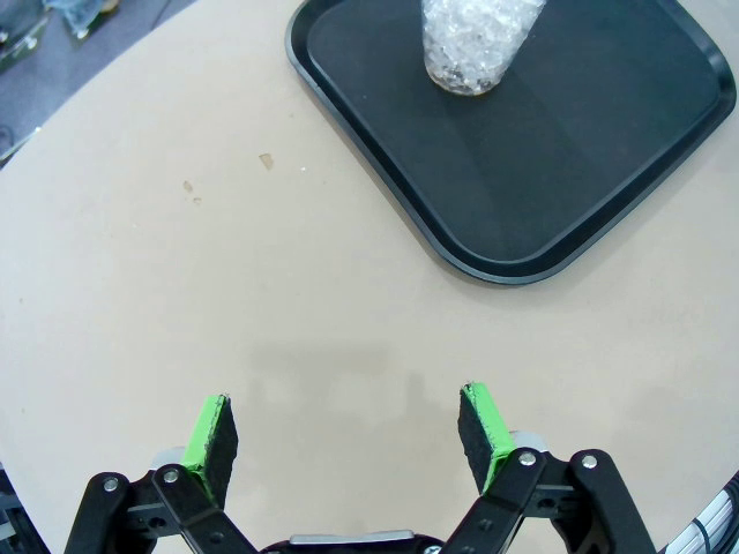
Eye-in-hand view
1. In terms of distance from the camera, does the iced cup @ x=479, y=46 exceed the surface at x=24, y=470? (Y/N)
N.
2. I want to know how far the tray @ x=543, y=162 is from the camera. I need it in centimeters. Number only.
24.4
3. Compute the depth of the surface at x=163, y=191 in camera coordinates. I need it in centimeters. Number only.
27.0
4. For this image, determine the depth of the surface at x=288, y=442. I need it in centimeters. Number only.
24.3
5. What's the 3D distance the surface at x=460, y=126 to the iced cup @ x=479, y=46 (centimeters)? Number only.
6.2
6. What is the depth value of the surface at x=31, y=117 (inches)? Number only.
51.9
